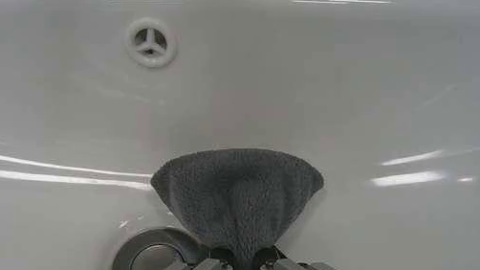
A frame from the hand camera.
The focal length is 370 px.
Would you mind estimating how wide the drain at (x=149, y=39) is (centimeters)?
2.6 cm
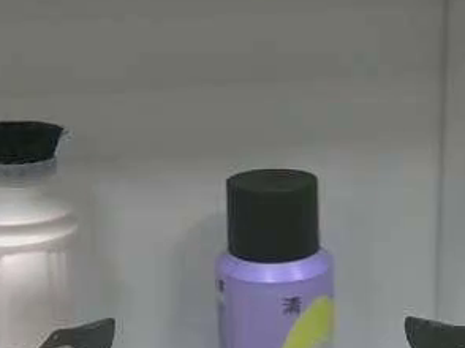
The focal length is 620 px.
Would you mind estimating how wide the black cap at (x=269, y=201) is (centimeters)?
3.1 cm
